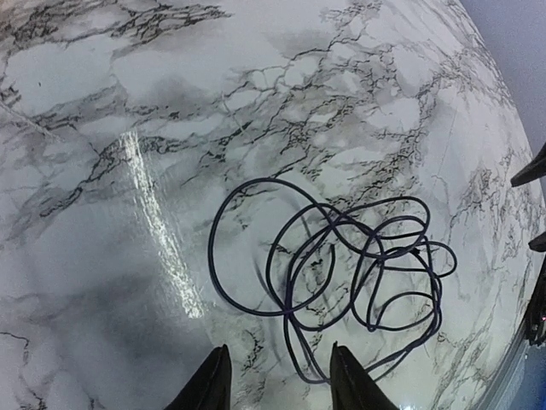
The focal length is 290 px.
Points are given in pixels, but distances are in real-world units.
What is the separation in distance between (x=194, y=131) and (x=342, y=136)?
0.280 ft

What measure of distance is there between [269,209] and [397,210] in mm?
89

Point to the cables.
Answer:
(354, 257)

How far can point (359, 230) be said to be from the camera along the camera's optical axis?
15.6cm

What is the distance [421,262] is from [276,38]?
17.2 cm

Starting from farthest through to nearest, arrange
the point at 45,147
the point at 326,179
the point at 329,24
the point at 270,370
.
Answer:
the point at 329,24, the point at 326,179, the point at 270,370, the point at 45,147

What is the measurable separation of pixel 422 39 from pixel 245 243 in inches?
11.37

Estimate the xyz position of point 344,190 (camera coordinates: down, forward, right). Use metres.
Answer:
(-0.011, 0.155, 0.036)

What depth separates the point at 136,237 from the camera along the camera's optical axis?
0.10 m

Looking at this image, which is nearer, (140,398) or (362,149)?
(140,398)

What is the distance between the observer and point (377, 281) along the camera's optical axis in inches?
6.16

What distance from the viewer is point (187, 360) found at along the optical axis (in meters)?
0.10

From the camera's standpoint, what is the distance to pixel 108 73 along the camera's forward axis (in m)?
0.11

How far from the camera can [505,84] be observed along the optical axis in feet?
1.31

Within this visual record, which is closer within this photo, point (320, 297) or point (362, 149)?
point (320, 297)

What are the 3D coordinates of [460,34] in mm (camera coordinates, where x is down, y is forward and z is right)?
(-271, 325, 280)

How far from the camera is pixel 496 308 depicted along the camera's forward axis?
0.23 metres

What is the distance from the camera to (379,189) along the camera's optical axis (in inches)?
6.63
